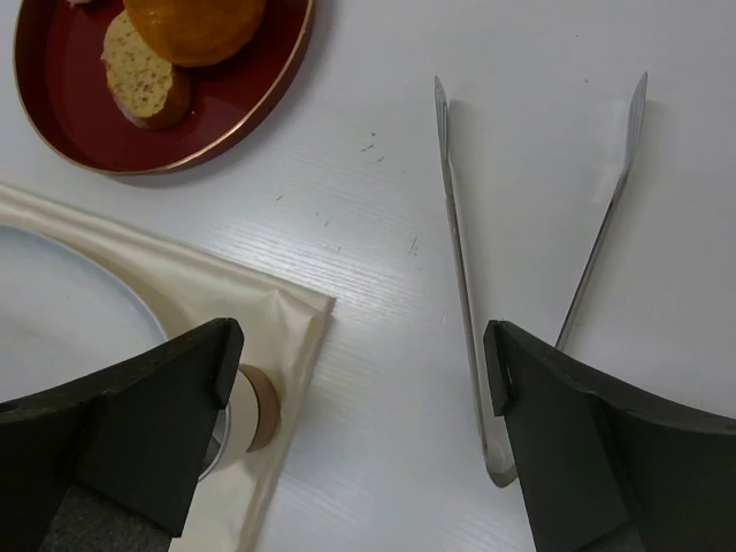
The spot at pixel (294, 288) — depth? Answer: I'd say 0.342 meters.
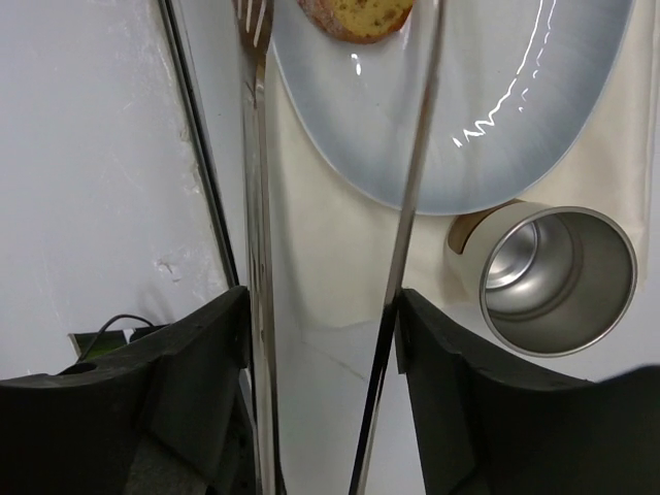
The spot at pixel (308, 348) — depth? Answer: I'd say 0.306 meters.
